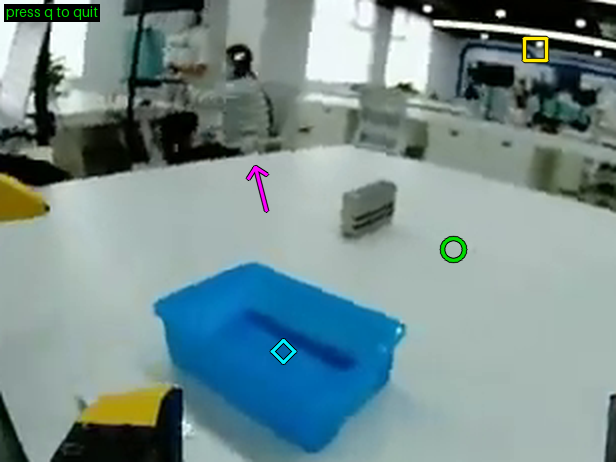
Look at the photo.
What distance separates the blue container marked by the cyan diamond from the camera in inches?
14.1 inches
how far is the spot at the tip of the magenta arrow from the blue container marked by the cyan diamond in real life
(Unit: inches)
27.8 inches
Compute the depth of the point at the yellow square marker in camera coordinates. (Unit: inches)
179.5 inches
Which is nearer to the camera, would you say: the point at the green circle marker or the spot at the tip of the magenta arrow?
the point at the green circle marker
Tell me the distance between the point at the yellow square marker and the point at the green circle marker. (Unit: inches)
211.0 inches
